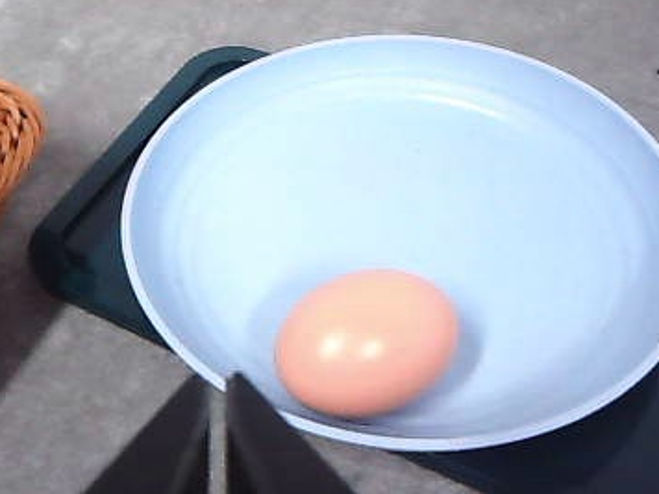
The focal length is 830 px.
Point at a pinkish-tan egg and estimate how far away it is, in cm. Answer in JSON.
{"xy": [369, 339], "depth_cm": 24.6}
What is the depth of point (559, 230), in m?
0.31
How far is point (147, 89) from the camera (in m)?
0.41
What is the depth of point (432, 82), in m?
0.36
